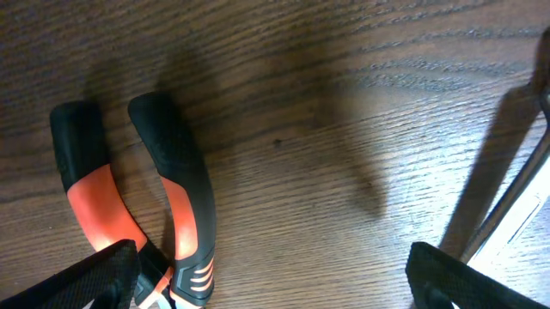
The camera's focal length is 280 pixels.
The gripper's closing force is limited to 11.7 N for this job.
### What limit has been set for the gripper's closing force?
The closing force is limited to 11.7 N.

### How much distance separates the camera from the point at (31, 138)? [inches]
4.5

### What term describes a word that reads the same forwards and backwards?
A palindrome

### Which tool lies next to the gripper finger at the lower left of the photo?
Pliers

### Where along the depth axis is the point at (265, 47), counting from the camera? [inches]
3.6

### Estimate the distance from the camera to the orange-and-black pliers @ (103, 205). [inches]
4.2

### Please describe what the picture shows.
The picture shows a pair of pliers with orange-and-black handles on a brown surface, with dark gripper fingers at the lower edge and part of a glossy black and pale object at the right.

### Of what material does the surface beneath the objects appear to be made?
Brown grained wood

